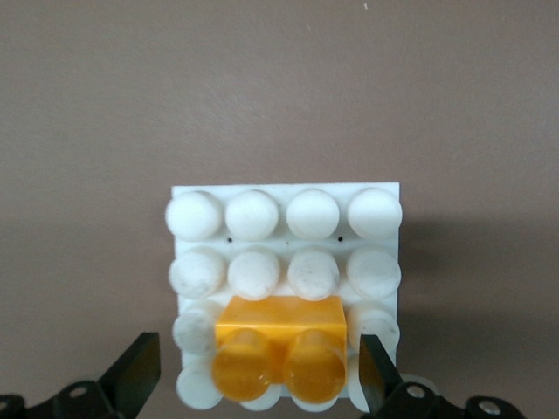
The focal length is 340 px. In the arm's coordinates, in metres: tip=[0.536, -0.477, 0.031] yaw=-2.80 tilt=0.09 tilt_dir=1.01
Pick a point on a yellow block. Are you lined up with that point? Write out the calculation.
Yellow block: pixel (280, 336)
Going straight down, the gripper lands at: (260, 341)
Offset right in the image ≈ 0.010 m
Offset up in the image ≈ 0.003 m
Image right, in the arm's axes = (cos(yaw), sin(yaw)) = (cos(-2.80), sin(-2.80)) = (-0.942, -0.335)
Image up, in the arm's axes = (-sin(yaw), cos(yaw)) = (0.335, -0.942)
Move = offset right * image right + offset up * image up = 0.010 * (-0.942, -0.335) + 0.003 * (0.335, -0.942) = (-0.008, -0.006) m
New position = tip + move = (0.536, -0.477) + (-0.008, -0.006) = (0.528, -0.483) m
Distance to move = sqrt((-0.008)^2 + (-0.006)^2) = 0.010 m
Lined up (within 0.02 m)? 0.010 < 0.02, so yes
